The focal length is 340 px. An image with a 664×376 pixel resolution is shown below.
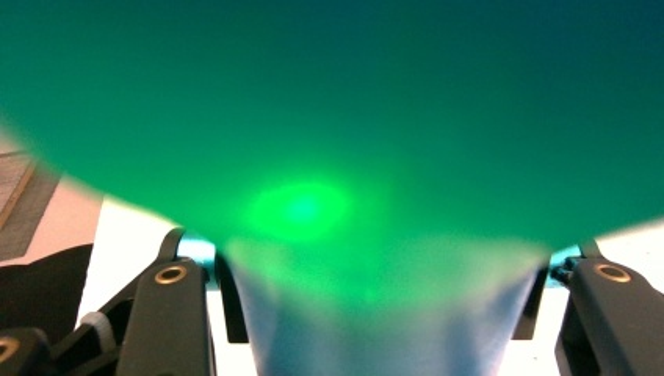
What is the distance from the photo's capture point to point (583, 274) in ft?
0.22

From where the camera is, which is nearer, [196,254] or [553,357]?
[196,254]

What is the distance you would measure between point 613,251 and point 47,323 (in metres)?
0.34

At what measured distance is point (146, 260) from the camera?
17.9 cm

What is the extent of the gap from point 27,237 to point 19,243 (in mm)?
25

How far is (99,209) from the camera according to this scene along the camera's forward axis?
1133 mm

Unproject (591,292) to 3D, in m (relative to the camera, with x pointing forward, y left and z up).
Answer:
(0.062, -0.047, -0.019)

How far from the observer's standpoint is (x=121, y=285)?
0.17 meters

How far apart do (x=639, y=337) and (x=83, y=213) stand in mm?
1379

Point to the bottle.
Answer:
(329,118)

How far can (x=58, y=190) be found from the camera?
1209 millimetres

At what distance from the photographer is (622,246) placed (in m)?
0.17

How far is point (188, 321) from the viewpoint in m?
0.06

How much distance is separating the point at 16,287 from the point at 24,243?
1064mm

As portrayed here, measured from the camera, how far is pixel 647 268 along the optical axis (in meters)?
0.16

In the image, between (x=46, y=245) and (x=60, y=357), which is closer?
(x=60, y=357)

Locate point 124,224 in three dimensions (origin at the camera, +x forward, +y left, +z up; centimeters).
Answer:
(19.9, 12.2, -2.2)

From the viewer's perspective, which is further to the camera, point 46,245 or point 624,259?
point 46,245
